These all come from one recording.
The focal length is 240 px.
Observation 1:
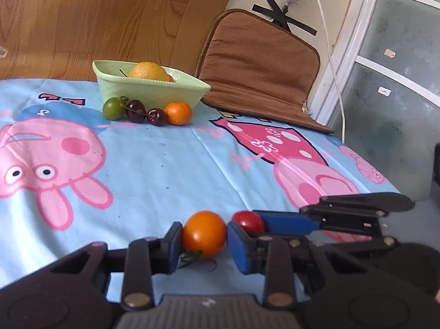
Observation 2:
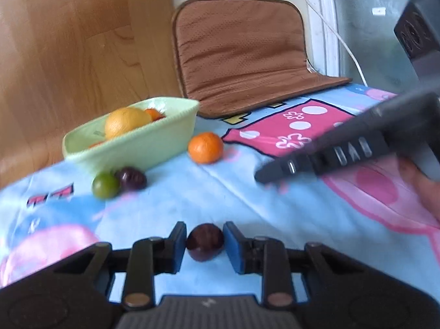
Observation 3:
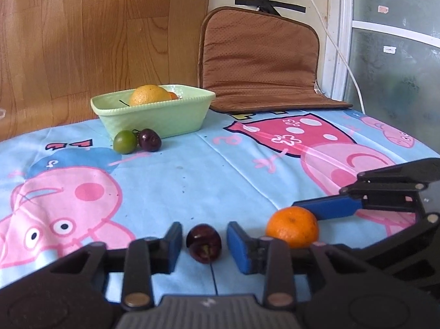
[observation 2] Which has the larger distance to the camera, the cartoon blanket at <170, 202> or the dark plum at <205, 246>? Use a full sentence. For the cartoon blanket at <170, 202> versus the dark plum at <205, 246>, the deeper object is the cartoon blanket.
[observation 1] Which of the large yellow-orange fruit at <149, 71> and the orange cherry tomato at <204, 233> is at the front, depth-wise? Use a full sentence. Of the large yellow-orange fruit at <149, 71> and the orange cherry tomato at <204, 233>, the camera is closer to the orange cherry tomato.
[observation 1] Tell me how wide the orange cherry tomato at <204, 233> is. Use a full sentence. The span of the orange cherry tomato at <204, 233> from edge to edge is 1.1 inches.
